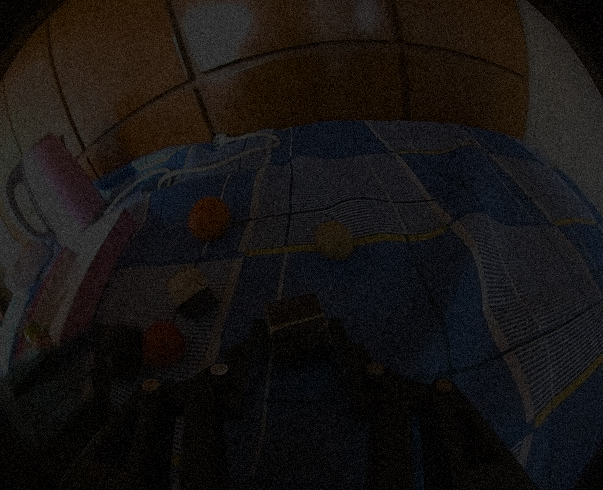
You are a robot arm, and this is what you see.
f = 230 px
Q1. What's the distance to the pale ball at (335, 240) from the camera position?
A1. around 0.148 meters

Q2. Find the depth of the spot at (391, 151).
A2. around 0.254 meters

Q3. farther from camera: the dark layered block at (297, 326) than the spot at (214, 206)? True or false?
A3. false

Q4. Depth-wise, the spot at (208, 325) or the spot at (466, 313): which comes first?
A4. the spot at (466, 313)

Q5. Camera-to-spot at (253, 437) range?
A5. around 0.086 meters

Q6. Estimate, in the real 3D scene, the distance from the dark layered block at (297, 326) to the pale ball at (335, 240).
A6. around 0.069 meters

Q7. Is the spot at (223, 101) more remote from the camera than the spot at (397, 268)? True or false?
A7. true

